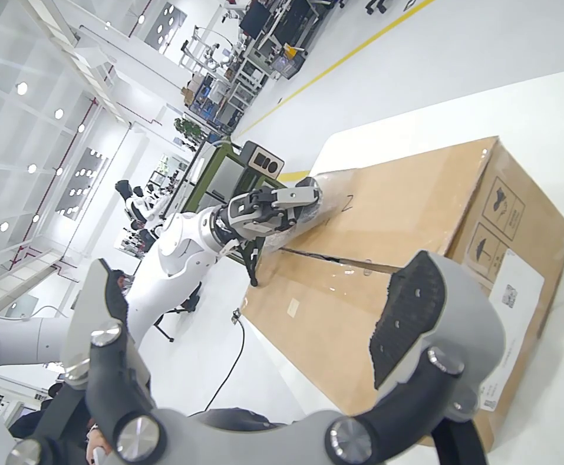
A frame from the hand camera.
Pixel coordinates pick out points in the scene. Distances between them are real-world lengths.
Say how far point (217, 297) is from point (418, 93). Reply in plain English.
I'd say 2.38 m.
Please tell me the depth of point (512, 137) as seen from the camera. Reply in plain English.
0.38 m, roughly.
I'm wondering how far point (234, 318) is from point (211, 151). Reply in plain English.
The distance is about 1.32 m.
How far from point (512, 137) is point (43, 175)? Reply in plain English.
I'd say 7.49 m.
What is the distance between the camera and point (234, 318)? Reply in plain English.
2.27 m from the camera.
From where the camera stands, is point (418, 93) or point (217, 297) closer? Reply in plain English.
Should be point (418, 93).
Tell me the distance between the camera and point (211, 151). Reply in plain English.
The camera is 2.04 m from point (211, 151).
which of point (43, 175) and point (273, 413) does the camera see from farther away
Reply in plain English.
The farther one is point (43, 175).
